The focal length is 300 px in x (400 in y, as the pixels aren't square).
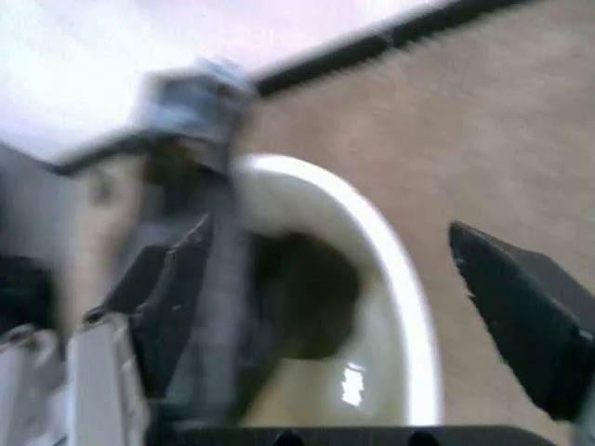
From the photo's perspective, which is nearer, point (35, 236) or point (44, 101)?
point (44, 101)

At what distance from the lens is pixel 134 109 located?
607 mm

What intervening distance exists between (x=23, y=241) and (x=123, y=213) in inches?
13.66

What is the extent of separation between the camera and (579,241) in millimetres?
391

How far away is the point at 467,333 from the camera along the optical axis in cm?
41.5

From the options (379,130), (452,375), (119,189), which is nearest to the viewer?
(452,375)

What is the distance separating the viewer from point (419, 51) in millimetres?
514

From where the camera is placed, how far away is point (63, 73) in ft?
1.692

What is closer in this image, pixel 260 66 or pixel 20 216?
pixel 260 66

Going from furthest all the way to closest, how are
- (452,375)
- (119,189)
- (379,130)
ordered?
(119,189) > (379,130) > (452,375)

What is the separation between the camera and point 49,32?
45.3cm

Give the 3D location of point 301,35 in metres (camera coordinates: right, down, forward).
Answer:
(0.012, -0.236, 0.496)

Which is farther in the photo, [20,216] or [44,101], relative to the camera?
[20,216]

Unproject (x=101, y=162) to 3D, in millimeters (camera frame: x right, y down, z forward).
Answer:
(-467, -117, 726)

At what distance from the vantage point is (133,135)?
0.671m

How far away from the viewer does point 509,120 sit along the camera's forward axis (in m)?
0.447

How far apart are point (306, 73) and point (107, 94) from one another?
0.375 metres

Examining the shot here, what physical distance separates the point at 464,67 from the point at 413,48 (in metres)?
0.086

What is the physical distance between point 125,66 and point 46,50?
4.38 inches

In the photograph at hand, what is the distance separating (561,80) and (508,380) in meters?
0.330

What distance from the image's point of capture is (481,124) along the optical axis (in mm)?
461

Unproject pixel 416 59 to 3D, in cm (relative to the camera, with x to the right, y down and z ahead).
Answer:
(20.8, -21.6, 51.5)

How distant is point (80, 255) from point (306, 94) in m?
0.595
